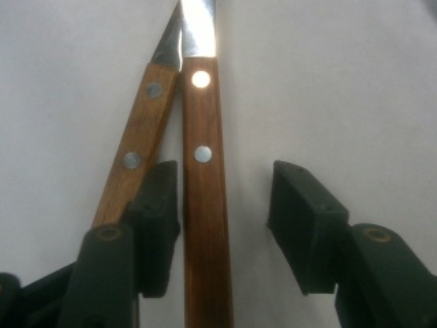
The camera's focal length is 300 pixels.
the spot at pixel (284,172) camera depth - 9 cm
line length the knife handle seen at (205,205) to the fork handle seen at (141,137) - 3 cm
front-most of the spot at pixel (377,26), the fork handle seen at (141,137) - the fork handle seen at (141,137)
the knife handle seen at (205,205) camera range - 8 cm
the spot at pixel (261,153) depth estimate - 12 cm
